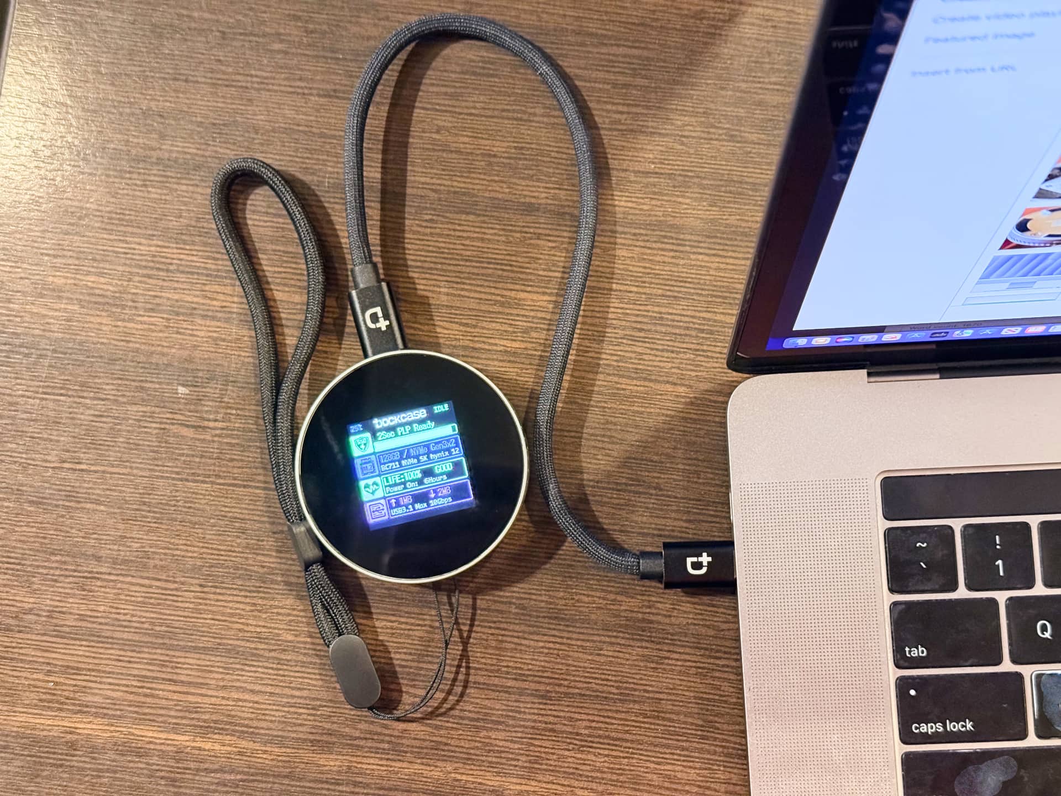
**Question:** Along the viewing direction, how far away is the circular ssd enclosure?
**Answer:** The depth is 266 mm.

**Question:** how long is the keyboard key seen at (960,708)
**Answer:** It measures roughly 30 mm.

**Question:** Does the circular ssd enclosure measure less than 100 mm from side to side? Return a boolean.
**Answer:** True

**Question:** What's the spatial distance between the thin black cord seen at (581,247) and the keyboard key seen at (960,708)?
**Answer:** My estimate is 151 mm.

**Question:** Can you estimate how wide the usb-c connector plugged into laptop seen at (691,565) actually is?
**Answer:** About 12 mm, judging by the image.

